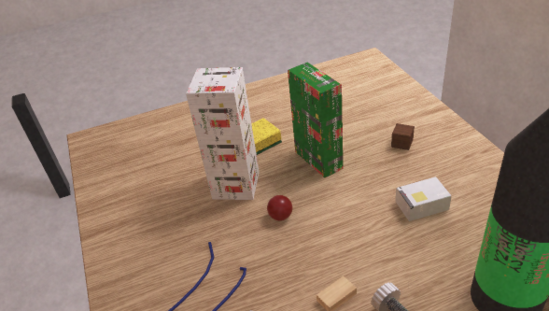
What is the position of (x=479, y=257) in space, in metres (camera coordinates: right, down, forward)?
(0.250, 0.124, 0.617)

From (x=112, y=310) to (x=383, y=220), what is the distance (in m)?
0.41

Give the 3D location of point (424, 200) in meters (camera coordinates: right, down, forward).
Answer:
(0.223, 0.067, 0.761)

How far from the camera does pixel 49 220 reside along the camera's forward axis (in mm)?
2143

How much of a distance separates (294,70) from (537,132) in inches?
16.44

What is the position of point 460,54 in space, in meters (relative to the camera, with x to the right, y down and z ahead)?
(0.454, -0.245, 1.260)

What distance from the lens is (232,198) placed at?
847mm

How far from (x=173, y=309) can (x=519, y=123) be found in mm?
856

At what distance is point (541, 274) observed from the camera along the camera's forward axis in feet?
1.82

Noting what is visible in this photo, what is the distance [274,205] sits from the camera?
2.552 ft

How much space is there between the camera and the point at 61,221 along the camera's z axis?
2.13 meters

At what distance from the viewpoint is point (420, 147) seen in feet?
2.97

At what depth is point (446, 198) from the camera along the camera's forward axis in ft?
2.50

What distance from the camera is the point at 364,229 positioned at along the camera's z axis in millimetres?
769

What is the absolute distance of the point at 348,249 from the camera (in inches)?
29.17
